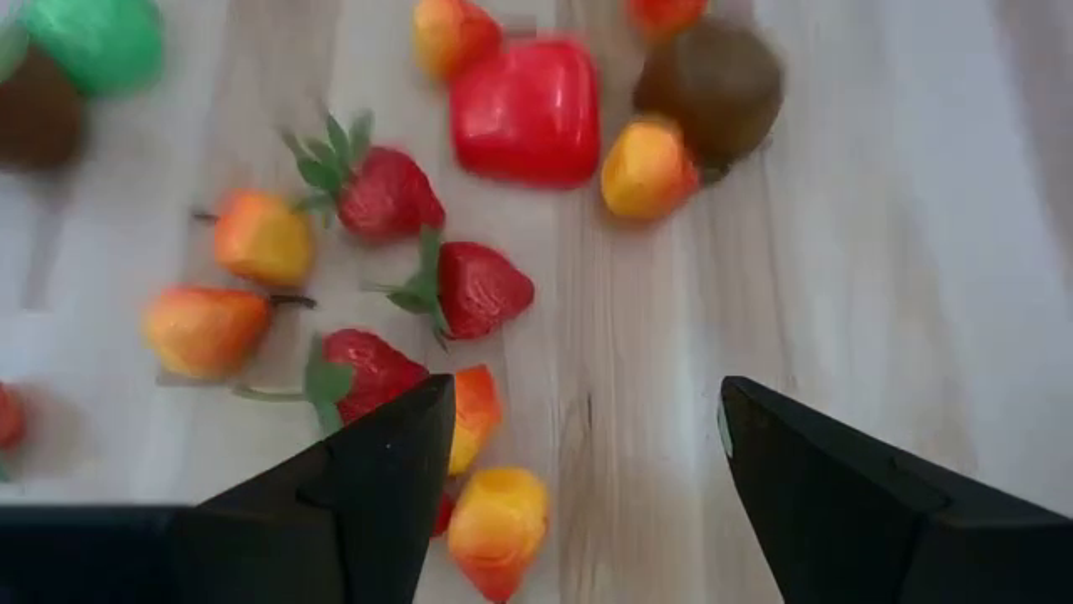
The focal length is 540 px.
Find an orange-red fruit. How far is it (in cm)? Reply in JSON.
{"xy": [203, 326], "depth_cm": 16.1}
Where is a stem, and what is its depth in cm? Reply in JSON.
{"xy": [280, 299], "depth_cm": 18.4}
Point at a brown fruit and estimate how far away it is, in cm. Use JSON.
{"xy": [710, 84], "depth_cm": 17.9}
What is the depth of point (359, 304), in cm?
18.7
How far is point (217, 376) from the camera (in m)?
0.17
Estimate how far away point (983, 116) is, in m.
0.21
